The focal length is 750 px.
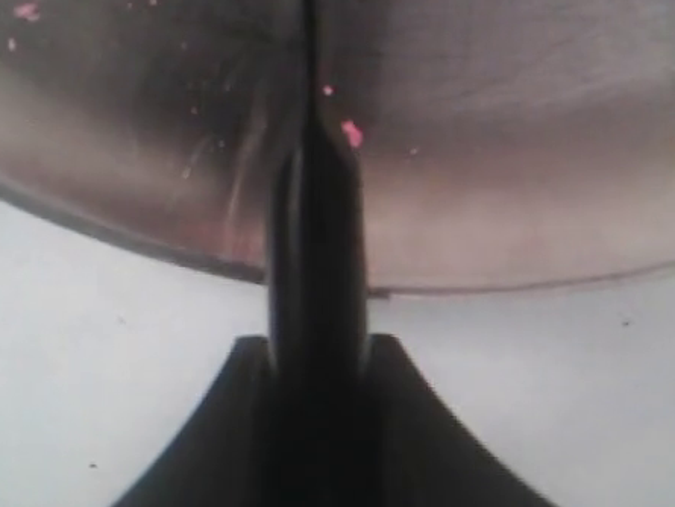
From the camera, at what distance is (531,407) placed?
0.171 metres

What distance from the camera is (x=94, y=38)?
0.372 feet

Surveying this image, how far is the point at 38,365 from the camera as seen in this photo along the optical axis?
0.508ft

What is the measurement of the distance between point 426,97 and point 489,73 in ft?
0.034

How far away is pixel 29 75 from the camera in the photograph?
0.113 metres

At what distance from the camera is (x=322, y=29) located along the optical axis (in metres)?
0.115

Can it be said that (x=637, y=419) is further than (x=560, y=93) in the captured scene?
Yes

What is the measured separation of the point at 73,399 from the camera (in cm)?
16.1

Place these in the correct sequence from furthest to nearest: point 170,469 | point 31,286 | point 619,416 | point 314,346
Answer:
1. point 619,416
2. point 31,286
3. point 314,346
4. point 170,469

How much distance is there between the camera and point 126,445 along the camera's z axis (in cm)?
16.9

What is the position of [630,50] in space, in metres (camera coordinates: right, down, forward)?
(0.046, -0.032, 0.119)

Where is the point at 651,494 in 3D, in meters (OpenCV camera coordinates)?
(0.075, 0.058, 0.186)

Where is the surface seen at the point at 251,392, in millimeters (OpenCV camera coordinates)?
(-12, 19, 100)

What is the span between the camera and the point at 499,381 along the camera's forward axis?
16.7 centimetres

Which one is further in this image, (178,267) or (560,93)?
(178,267)

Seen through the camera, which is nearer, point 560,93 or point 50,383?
point 560,93

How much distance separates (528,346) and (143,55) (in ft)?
0.325

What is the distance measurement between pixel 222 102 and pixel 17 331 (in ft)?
0.224

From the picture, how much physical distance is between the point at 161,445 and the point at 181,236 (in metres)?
0.064

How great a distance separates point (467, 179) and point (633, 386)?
0.237 ft

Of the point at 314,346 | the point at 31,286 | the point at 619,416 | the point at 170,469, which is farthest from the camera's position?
the point at 619,416

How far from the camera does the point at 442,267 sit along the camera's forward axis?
0.130m

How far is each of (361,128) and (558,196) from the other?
3.5 centimetres
